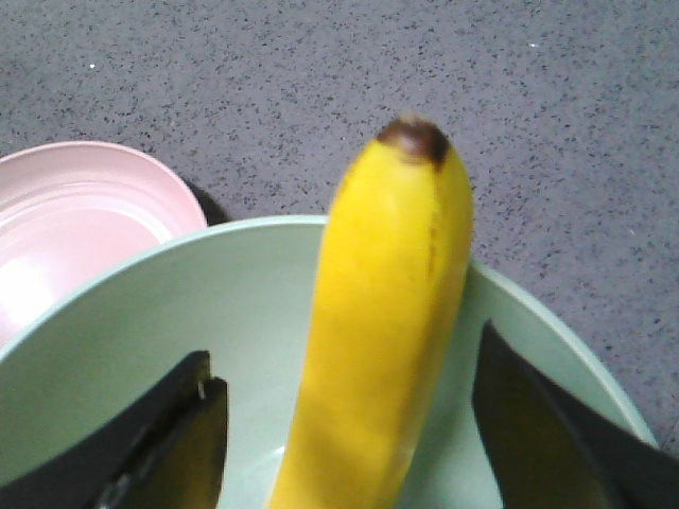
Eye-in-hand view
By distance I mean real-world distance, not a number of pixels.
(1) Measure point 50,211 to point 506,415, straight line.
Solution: 11.3 in
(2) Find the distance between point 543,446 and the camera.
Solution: 3.2 in
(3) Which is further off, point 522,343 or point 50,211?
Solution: Point 50,211
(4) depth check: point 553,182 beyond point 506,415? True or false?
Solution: True
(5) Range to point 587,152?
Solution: 10.9 in
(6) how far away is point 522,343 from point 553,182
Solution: 6.0 in
